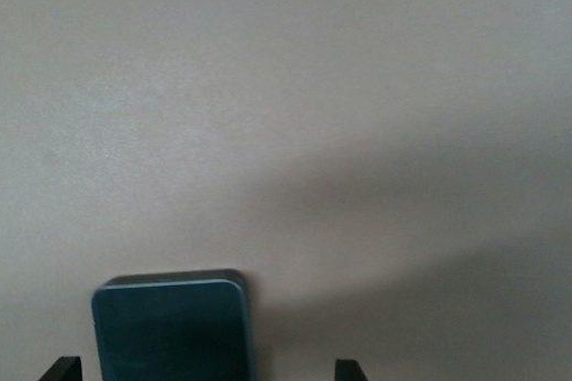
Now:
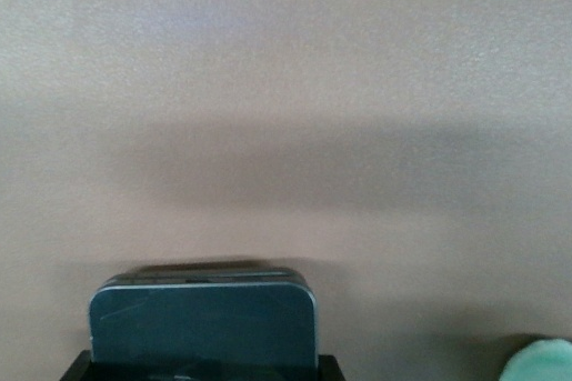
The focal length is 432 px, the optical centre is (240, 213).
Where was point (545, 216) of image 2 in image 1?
out of view
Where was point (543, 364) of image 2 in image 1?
out of view
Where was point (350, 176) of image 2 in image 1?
out of view
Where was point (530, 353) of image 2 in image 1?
out of view
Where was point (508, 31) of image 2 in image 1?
out of view
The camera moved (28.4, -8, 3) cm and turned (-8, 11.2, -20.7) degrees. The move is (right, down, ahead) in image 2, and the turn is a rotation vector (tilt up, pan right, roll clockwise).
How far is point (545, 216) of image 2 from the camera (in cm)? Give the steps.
In image 1: out of view, so can't triangulate
Estimated depth ≈ 15.8 cm
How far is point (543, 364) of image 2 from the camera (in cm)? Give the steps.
In image 1: out of view, so can't triangulate
Estimated depth ≈ 15.6 cm
